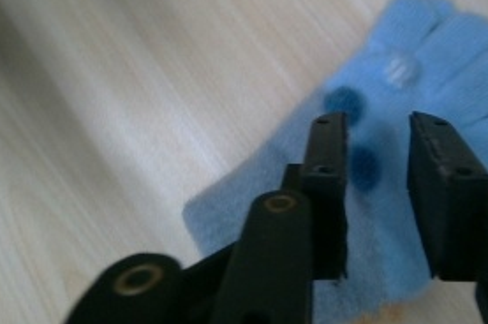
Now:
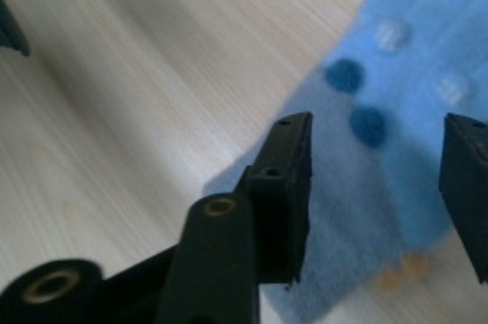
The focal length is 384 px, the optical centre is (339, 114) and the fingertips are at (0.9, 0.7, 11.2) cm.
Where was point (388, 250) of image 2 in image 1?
[369, 298]
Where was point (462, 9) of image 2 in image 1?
[474, 61]
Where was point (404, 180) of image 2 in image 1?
[390, 228]
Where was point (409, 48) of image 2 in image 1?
[415, 89]
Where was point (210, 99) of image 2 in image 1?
[191, 95]
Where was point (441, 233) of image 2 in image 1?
[422, 285]
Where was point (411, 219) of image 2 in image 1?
[397, 271]
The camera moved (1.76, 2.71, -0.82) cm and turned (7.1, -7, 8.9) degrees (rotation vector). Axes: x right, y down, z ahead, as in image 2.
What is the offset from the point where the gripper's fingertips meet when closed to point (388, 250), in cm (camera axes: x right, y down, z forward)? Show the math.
Match in image 1: (369, 298)
Lens distortion: small
Without the rotation = (369, 298) rotated by (-7.1, 7, -8.9) degrees = (456, 354)
Disparity in y = 354 - 250 = 104 px
Pixels from centre = 354 - 114 = 240 px
Depth = (focal length · move down - pixels from centre · move ahead) / disparity = (384 · 2.71 - 240 · (-0.82)) / 104 = (1040.64 - (-196.8)) / 104 = 1237.44 / 104 = 11.9 cm
Right of the camera = (x - centre x) · depth / focal length = (388 - 339) · 11.9 / 384 = 1.5 cm
Down from the camera = (y - centre y) · depth / focal length = (250 - 114) · 11.9 / 384 = 4.2 cm
Offset = (right, down, depth) - fingertips = (1.5, 4.2, 11.9) - (0.9, 0.7, 11.2) = (0.6, 3.5, 0.7) cm
Between the fingers? no
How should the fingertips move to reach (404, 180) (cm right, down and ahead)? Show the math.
Match in image 1: (390, 228)
Lens distortion: small
Without the rotation = (390, 228) rotated by (-7.1, 7, -8.9) degrees = (465, 272)
Disparity in y = 272 - 180 = 92 px
Pixels from centre = 272 - 114 = 158 px
Depth = (focal length · move down - pixels from centre · move ahead) / disparity = (384 · 2.71 - 158 · (-0.82)) / 92 = (1040.64 - (-129.56)) / 92 = 1170.2 / 92 = 12.7 cm
Right of the camera = (x - centre x) · depth / focal length = (404 - 339) · 12.7 / 384 = 2.1 cm
Down from the camera = (y - centre y) · depth / focal length = (180 - 114) · 12.7 / 384 = 2.2 cm
Offset = (right, down, depth) - fingertips = (2.1, 2.2, 12.7) - (0.9, 0.7, 11.2) = (1.2, 1.5, 1.5) cm
Between the fingers? no
